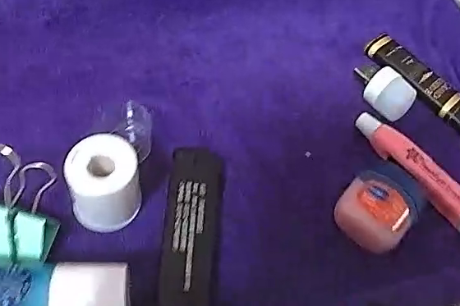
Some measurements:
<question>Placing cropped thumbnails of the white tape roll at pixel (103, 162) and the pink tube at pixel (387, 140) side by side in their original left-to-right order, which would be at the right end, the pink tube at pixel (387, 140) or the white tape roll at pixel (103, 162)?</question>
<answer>the pink tube</answer>
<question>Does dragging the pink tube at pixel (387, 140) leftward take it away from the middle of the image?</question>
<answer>no</answer>
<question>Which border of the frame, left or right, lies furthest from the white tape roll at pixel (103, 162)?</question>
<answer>right</answer>
